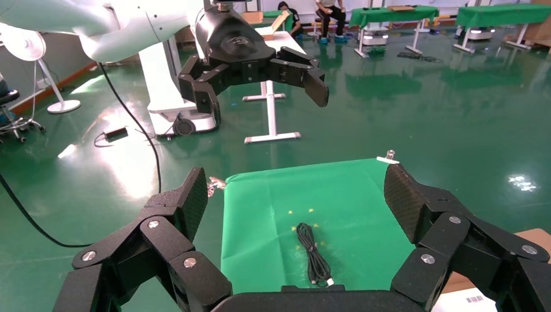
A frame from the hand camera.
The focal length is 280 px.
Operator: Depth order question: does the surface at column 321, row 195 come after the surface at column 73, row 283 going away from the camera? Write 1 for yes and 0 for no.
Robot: 1
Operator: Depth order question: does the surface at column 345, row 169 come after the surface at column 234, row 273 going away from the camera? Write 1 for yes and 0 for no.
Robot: 1
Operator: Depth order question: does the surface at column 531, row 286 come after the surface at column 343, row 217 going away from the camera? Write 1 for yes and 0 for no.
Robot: 0
